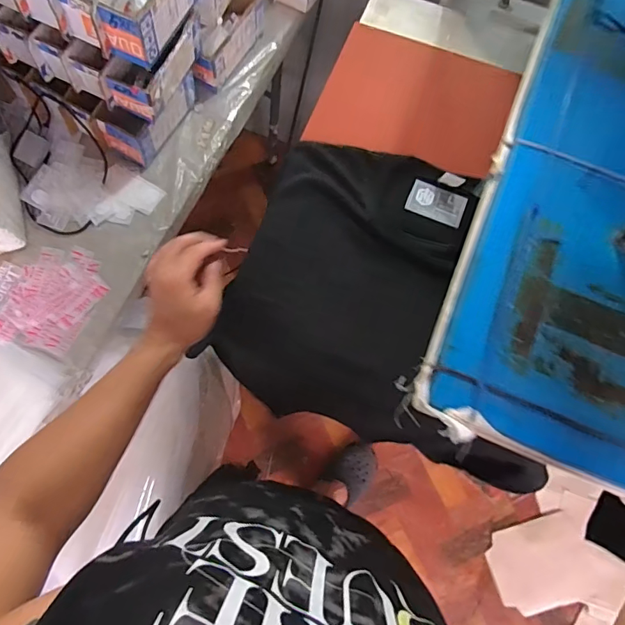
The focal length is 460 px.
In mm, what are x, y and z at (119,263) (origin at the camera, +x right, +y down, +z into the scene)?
(-301, -76, 682)

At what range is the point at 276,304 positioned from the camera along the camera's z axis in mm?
656

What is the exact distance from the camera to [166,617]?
0.227 m

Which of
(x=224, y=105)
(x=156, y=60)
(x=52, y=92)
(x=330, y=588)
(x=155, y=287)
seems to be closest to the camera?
(x=330, y=588)

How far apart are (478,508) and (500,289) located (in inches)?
43.39

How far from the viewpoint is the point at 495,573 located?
132.6cm

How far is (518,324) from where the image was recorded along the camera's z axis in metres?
0.453

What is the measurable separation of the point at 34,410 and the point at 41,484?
0.984 ft

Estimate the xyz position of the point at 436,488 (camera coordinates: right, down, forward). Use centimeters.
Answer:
(34.0, 49.8, 135.6)

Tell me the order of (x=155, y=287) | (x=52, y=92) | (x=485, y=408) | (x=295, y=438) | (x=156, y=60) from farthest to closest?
(x=295, y=438)
(x=52, y=92)
(x=156, y=60)
(x=155, y=287)
(x=485, y=408)

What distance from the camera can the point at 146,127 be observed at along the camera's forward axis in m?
0.659

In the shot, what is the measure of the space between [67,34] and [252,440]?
1035 mm

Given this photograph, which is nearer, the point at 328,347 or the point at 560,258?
the point at 560,258

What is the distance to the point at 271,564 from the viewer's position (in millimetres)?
316

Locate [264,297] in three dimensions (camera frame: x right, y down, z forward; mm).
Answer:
(-73, -22, 648)

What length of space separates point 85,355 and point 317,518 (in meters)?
0.407

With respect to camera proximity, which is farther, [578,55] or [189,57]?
[189,57]

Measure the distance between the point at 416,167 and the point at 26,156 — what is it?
1.959 feet

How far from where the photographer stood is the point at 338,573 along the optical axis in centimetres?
36.5

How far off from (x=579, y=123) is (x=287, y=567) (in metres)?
0.512

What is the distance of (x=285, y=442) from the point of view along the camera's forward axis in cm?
131.4

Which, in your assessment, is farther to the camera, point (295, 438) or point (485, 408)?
point (295, 438)

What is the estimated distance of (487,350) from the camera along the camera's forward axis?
17.52 inches
